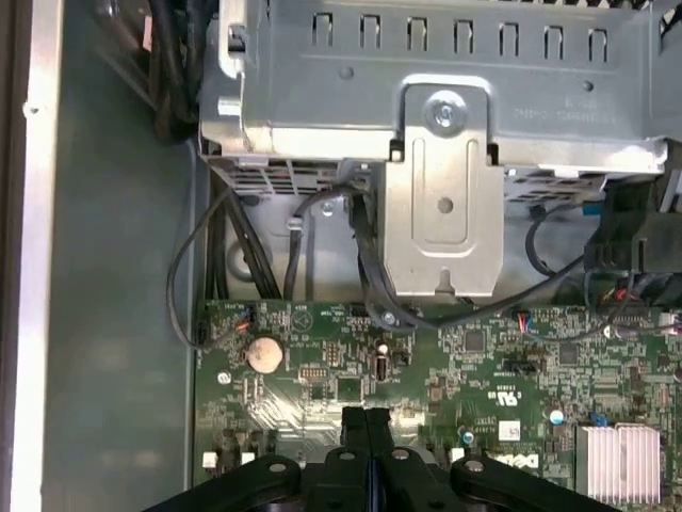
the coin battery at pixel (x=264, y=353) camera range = 9 inches
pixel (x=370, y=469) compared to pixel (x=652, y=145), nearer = pixel (x=370, y=469)
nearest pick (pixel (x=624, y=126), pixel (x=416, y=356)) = pixel (x=624, y=126)
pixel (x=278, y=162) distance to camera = 7 inches
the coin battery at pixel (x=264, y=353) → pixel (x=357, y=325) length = 2 inches
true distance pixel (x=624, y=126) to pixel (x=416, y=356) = 6 inches
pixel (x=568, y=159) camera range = 7 inches
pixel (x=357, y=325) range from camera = 10 inches
